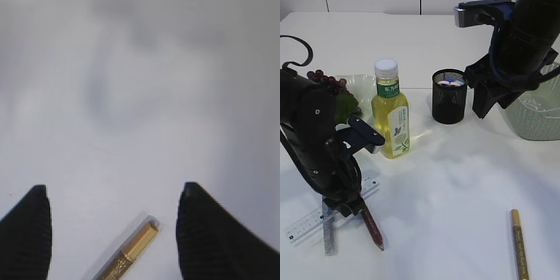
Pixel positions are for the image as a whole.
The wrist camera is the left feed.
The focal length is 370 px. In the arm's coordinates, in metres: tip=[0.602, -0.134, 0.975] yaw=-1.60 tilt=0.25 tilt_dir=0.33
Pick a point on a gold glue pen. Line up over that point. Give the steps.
Gold glue pen: at (118, 270)
Where the gripper would land: (128, 104)
Error right in the image ~ -0.006 m
Error up in the image ~ -0.133 m
Image right, in the arm's axes = (cos(yaw), sin(yaw)) = (cos(-1.60), sin(-1.60)) = (-0.029, -1.000)
Image up, in the arm's axes = (-sin(yaw), cos(yaw)) = (1.000, -0.029)
Move = error right * image right + error up * image up = -0.006 * (-0.029, -1.000) + (-0.133) * (1.000, -0.029) = (-0.133, 0.010) m
New position = tip + move = (0.602, -0.134) + (-0.133, 0.010) = (0.469, -0.124) m
Distance to move = sqrt((-0.133)**2 + 0.010**2) = 0.133 m
Lined up to begin with (within 0.02 m)? 0.133 >= 0.02, so no
